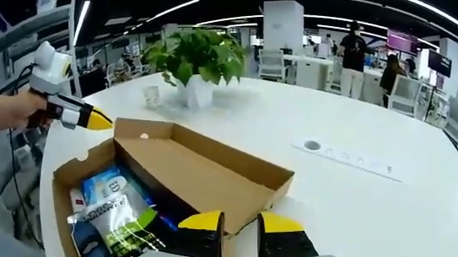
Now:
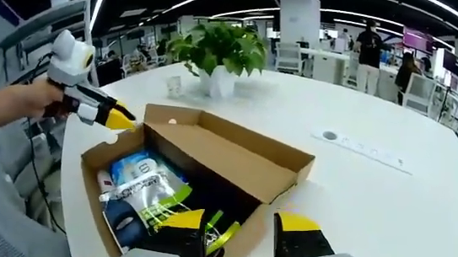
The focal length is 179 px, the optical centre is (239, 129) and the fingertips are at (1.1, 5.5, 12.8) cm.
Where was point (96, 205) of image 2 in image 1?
[64, 226]
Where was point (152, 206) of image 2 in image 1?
[117, 229]
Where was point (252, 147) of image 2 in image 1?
[227, 162]
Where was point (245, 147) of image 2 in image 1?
[219, 163]
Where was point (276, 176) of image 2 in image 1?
[250, 196]
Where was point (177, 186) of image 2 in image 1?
[142, 209]
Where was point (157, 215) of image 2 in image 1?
[123, 240]
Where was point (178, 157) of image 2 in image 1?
[146, 176]
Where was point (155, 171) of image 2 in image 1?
[122, 191]
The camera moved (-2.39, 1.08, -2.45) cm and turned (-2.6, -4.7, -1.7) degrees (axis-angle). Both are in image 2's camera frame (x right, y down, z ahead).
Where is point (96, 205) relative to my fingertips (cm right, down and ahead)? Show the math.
In image 1: (64, 226)
Lens distortion: too large to triangulate
Depth ≈ 16.6 cm
Right of the camera ≈ -19.2 cm
Down from the camera ≈ 10.2 cm
From the fingertips = (right, down, depth) − fingertips = (-19.2, 10.2, 16.6) − (1.1, 5.5, 12.8) = (-20.3, 4.7, 3.8) cm
Between the fingers? no
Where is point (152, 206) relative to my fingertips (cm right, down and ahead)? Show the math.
In image 1: (117, 229)
Lens distortion: too large to triangulate
Depth ≈ 18.1 cm
Right of the camera ≈ -10.4 cm
Down from the camera ≈ 9.2 cm
From the fingertips = (right, down, depth) − fingertips = (-10.4, 9.2, 18.1) − (1.1, 5.5, 12.8) = (-11.5, 3.7, 5.3) cm
Between the fingers? no
